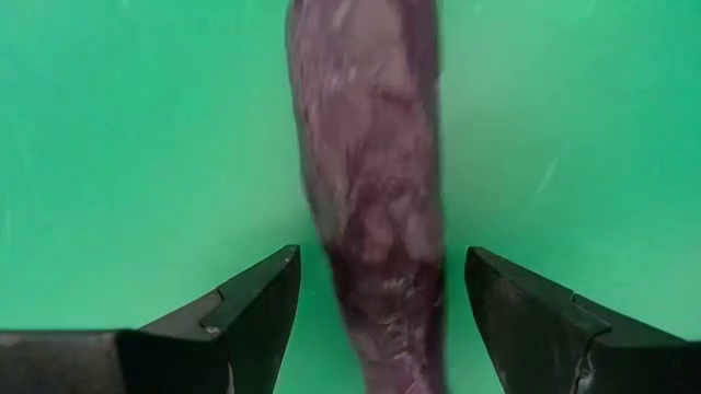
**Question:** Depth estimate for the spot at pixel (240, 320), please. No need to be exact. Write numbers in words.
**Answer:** six centimetres

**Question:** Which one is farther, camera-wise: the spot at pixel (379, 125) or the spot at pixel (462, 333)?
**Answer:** the spot at pixel (462, 333)

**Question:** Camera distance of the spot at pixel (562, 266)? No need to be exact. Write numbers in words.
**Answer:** eleven centimetres

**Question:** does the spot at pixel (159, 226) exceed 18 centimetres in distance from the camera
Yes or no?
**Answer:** no

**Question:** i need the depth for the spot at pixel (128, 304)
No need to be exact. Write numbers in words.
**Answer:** eleven centimetres

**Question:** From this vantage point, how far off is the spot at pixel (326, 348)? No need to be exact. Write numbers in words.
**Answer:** eleven centimetres

